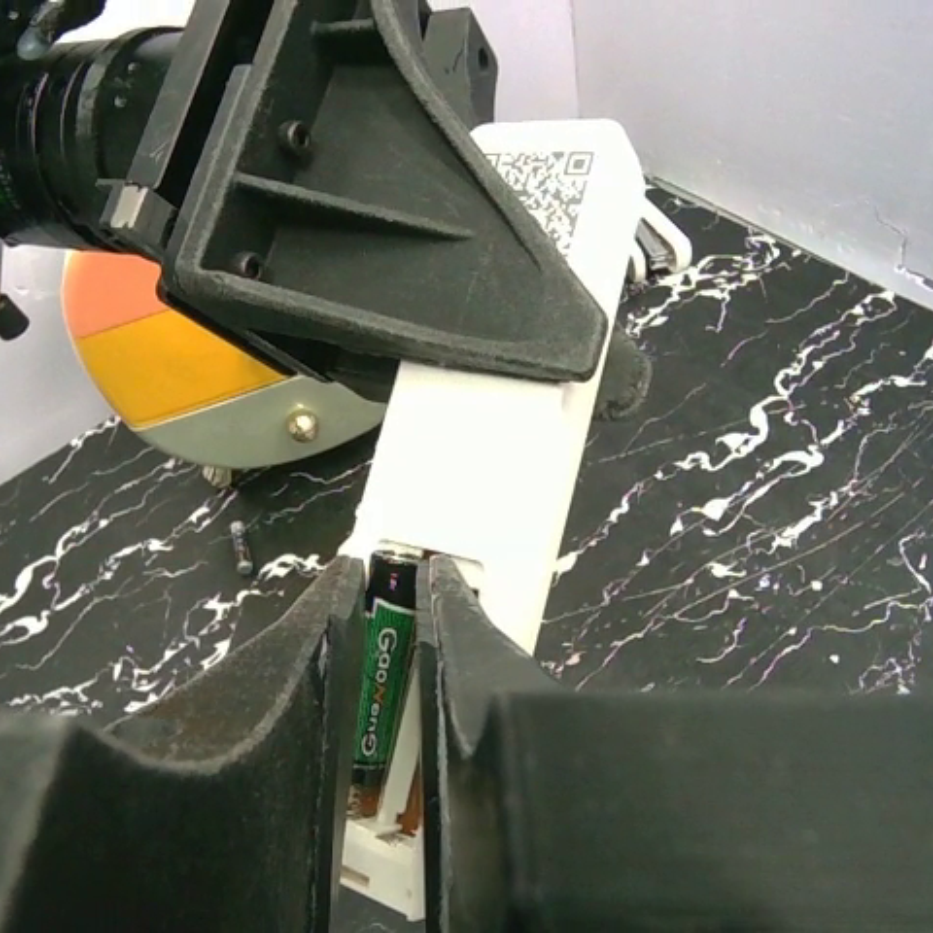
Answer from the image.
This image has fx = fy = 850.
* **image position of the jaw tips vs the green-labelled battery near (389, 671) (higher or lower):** higher
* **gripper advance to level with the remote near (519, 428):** 21 mm
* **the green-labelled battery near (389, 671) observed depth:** 149 mm
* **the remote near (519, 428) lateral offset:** 24 mm to the right
